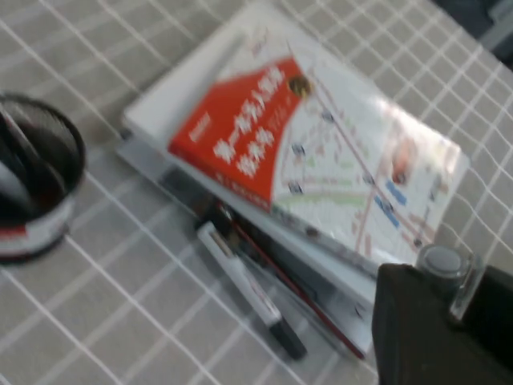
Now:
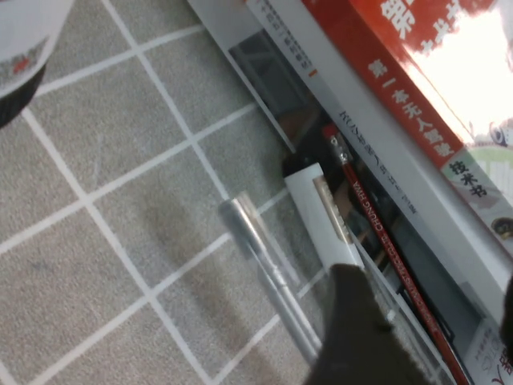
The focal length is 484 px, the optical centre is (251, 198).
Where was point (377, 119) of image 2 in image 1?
[232, 195]
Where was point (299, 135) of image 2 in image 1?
[203, 211]
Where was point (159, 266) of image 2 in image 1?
[137, 290]
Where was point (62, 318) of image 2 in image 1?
[98, 319]
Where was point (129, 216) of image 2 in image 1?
[119, 271]
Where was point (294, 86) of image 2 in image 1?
[195, 186]
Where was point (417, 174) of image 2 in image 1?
[259, 216]
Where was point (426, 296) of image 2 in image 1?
[294, 276]
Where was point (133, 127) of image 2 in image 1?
[114, 231]
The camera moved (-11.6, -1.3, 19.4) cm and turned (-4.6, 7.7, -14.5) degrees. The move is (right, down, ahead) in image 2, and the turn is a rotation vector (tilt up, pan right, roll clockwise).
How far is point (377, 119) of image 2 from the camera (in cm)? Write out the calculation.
Match in image 1: (232, 195)
Lens distortion: small
Corrected for the turn = (232, 195) rotated by (4.6, -7.7, 14.5) degrees = (173, 143)
Disparity in x = 173 - 377 = -204 px
Pixels from centre = 173 - 251 = -78 px
Depth = (focal length * move right - pixels from centre * move ahead) / disparity = (484 * (-11.6) - (-78) * 19.4) / (-204) = (-5614.4 - (-1513.2)) / (-204) = -4101.2 / (-204) = 20.1 cm
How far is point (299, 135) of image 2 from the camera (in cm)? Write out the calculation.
Match in image 1: (203, 211)
Lens distortion: small
Corrected for the turn = (203, 211) rotated by (4.6, -7.7, 14.5) degrees = (140, 151)
Disparity in x = 140 - 299 = -159 px
Pixels from centre = 140 - 251 = -111 px
Depth = (focal length * move right - pixels from centre * move ahead) / disparity = (484 * (-11.6) - (-111) * 19.4) / (-159) = (-5614.4 - (-2153.4)) / (-159) = -3461 / (-159) = 21.8 cm
